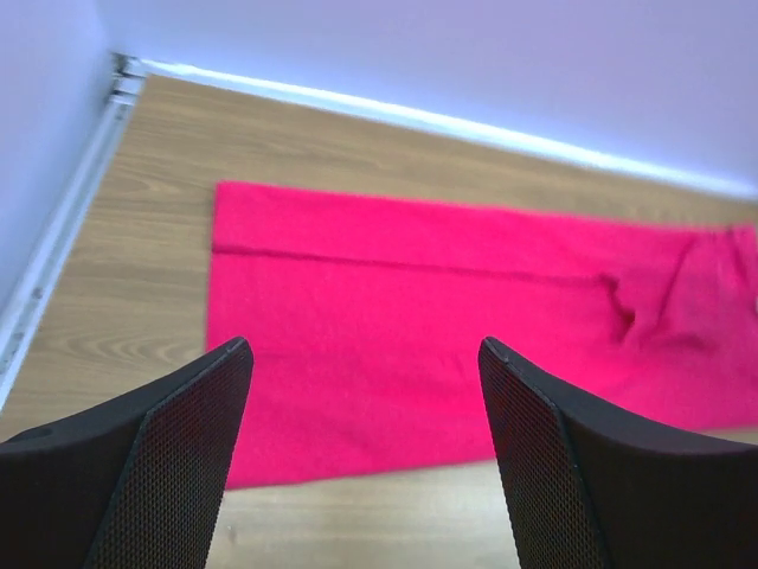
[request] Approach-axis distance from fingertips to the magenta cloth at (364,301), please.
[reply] Roughly 18.6 cm.
